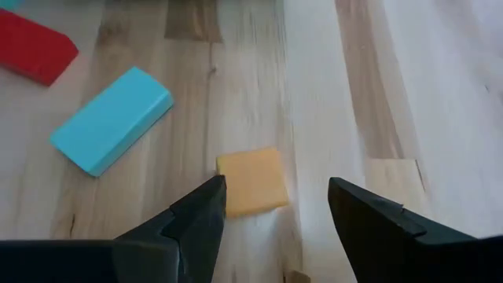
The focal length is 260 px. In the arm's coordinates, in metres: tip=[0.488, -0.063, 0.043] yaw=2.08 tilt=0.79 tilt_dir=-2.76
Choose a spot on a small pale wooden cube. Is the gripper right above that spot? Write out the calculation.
Small pale wooden cube: at (250, 168)
Going straight down, the gripper lands at: (275, 192)
Error right in the image ≈ -0.012 m
Error up in the image ≈ 0.011 m
Image right, in the arm's axes = (cos(yaw), sin(yaw)) = (cos(2.08), sin(2.08)) = (-0.487, 0.873)
Image up, in the arm's axes = (-sin(yaw), cos(yaw)) = (-0.873, -0.487)
Move = error right * image right + error up * image up = -0.012 * (-0.487, 0.873) + 0.011 * (-0.873, -0.487) = (-0.004, -0.016) m
Target = tip + move = (0.488, -0.063) + (-0.004, -0.016) = (0.484, -0.079) m
Length of the move = sqrt((-0.004)^2 + (-0.016)^2) = 0.016 m
Lined up (within 0.02 m)? 0.016 < 0.02, so yes
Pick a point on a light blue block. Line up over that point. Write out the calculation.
Light blue block: at (98, 134)
Going straight down, the gripper lands at: (275, 192)
Error right in the image ≈ -0.090 m
Error up in the image ≈ 0.031 m
Image right, in the arm's axes = (cos(yaw), sin(yaw)) = (cos(2.08), sin(2.08)) = (-0.487, 0.873)
Image up, in the arm's axes = (-sin(yaw), cos(yaw)) = (-0.873, -0.487)
Move = error right * image right + error up * image up = -0.090 * (-0.487, 0.873) + 0.031 * (-0.873, -0.487) = (0.017, -0.094) m
Target = tip + move = (0.488, -0.063) + (0.017, -0.094) = (0.505, -0.157) m
Length of the move = sqrt(0.017^2 + (-0.094)^2) = 0.096 m
Lined up already (within 0.02 m)? 0.096 >= 0.02, so no
